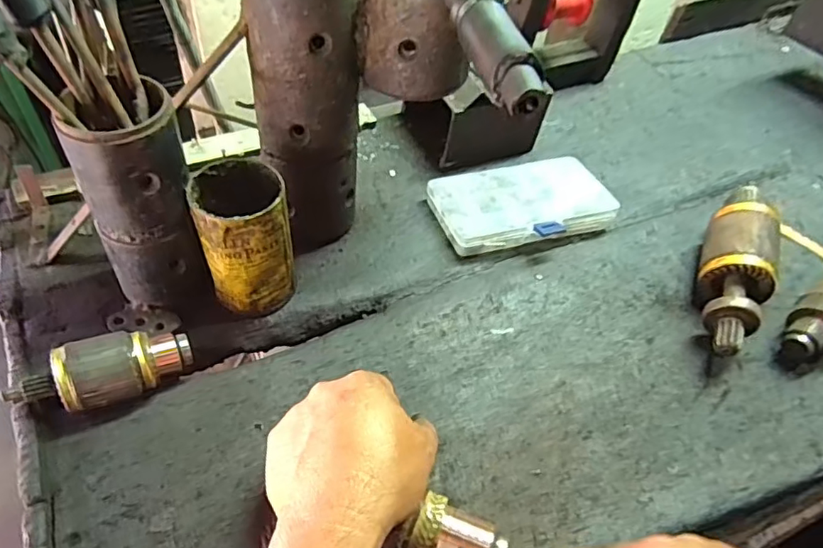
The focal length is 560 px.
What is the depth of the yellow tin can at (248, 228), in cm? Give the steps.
Endpoints: (228, 158), (265, 316)
Physical span ≈ 14.1 cm
Apparent span = √((265 − 228)² + (316 − 158)²) = 162 px
Distance = focal length × physical span / apparent span = 560 × 14.1 / 162 = 48.7 cm
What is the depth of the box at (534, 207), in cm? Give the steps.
Endpoints: (437, 222), (609, 191)
Physical span ≈ 18.1 cm
Apparent span = √((609 − 437)² + (222 − 191)²) = 175 px
Distance = focal length × physical span / apparent span = 560 × 18.1 / 175 = 57.9 cm
